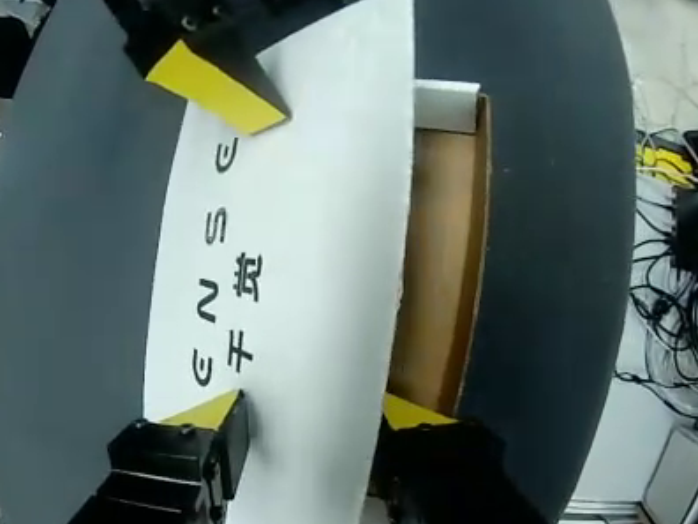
The raised printed lid @ 289,233 and point 439,53 differ in depth, and the closer of them is the raised printed lid @ 289,233.
The raised printed lid @ 289,233 lies at a distance from point 89,320 of about 237 millimeters.
The distance separating point 439,53 and point 51,351 is roughly 389 millimeters.
Looking at point 129,466 and point 51,351, what sits nearer the lens is point 129,466.
Between point 129,466 and point 189,396, the distance is 67 millimeters.
Judging by eye, point 217,346 is 119 millimeters from the camera.
Comparing point 189,396 and point 89,320, the smaller distance from the camera belongs to point 189,396.
A straight line from point 217,346 to point 185,484 would be 62 millimeters long.
